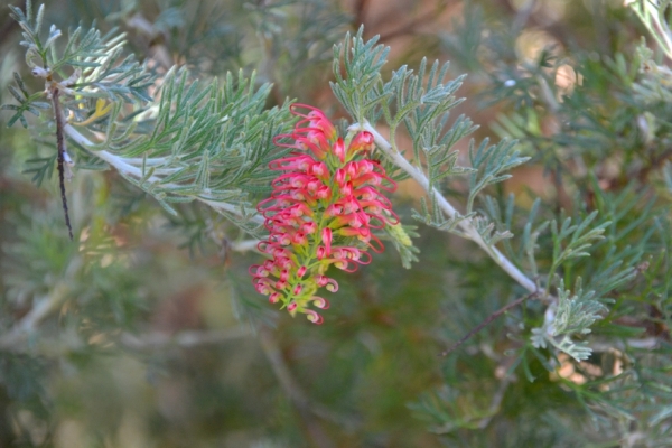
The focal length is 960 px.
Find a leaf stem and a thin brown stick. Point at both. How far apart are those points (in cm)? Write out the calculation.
Leaf stem: at (448, 208), depth ≈ 40.2 cm
Thin brown stick: at (61, 155), depth ≈ 37.8 cm
Offset in the image plane ≈ 15.7 cm
Depth offset = 40.2 − 37.8 = 2.4 cm
Straight-line distance = √(offset in the image plane² + depth offset²) = √(15.7² + 2.4²) = 15.9 cm
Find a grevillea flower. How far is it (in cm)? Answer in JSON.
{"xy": [319, 212], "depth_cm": 37.0}
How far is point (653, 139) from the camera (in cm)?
51.5
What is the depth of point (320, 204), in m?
0.37
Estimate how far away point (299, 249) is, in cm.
37.3
